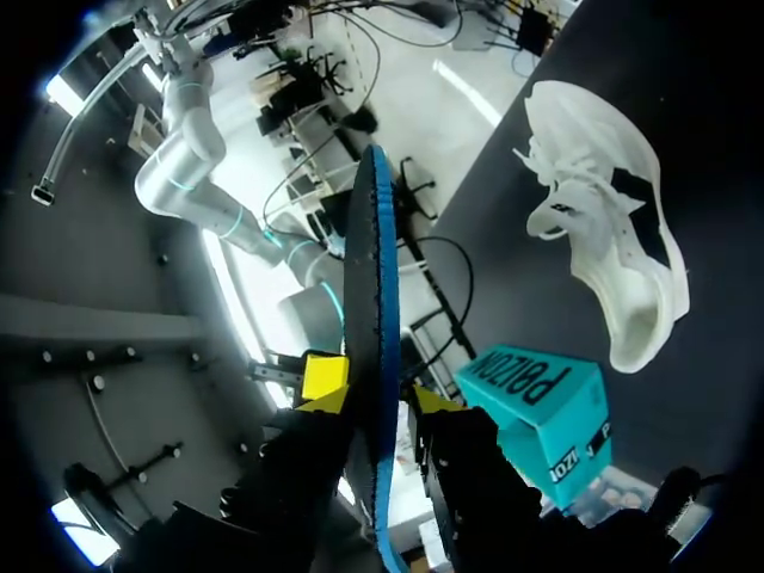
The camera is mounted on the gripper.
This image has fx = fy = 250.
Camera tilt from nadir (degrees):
84°
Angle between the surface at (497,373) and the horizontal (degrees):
89°
